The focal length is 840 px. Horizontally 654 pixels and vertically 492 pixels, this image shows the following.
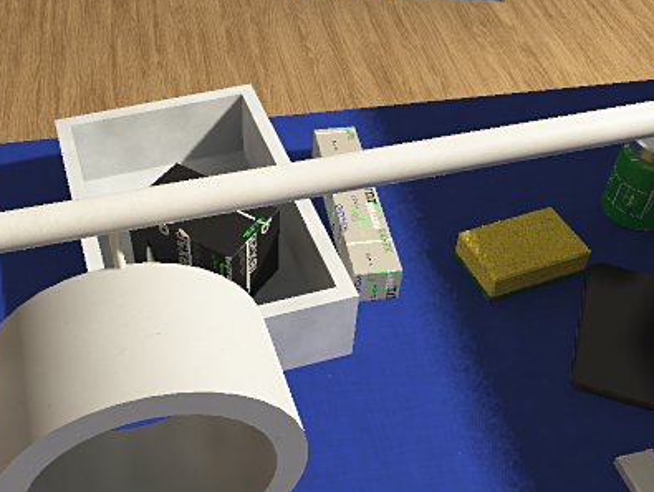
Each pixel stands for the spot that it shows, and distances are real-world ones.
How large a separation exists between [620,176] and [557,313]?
0.500 feet

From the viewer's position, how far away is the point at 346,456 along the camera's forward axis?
64.3cm

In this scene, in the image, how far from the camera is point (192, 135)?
33.67 inches

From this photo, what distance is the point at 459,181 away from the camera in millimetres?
877

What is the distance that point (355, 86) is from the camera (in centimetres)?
242.4

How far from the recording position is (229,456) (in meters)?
0.282

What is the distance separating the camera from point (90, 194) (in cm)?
83.2

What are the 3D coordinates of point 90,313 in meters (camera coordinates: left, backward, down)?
(0.066, -0.228, 0.019)

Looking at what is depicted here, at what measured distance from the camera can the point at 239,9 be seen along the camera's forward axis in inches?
106.46

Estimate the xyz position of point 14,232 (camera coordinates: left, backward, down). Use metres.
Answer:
(0.083, -0.215, -0.004)

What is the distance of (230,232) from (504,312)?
25.3 cm

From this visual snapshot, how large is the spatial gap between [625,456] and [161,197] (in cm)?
52.7

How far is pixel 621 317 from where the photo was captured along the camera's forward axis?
0.747 metres

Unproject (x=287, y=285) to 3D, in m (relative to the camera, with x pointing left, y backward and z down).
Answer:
(0.036, -0.760, 0.036)

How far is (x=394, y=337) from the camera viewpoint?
728 millimetres
